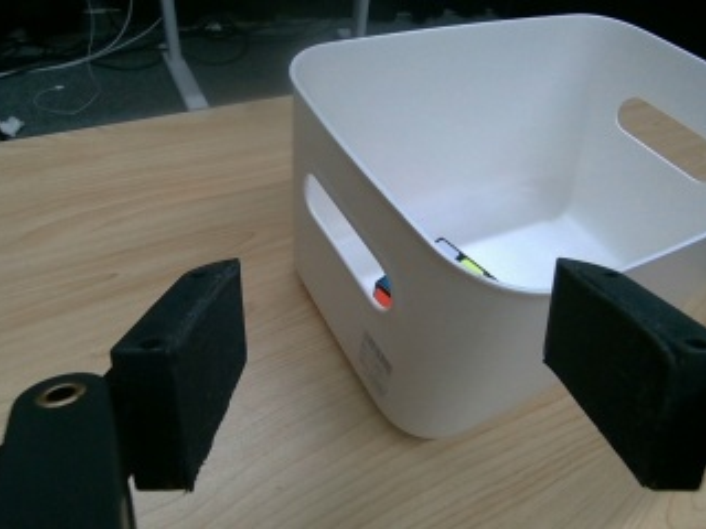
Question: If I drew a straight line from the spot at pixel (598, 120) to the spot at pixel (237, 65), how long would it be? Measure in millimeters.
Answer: Estimated: 1665 millimeters.

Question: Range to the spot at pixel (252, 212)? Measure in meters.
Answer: Looks like 0.374 meters.

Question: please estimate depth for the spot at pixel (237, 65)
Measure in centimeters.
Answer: It's about 177.2 centimeters away.

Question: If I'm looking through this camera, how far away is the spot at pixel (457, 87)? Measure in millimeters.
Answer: It's roughly 319 millimeters from the lens.

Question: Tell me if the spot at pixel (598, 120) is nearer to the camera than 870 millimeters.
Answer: yes

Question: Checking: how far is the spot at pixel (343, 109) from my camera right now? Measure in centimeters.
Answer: 28.2 centimeters, roughly.

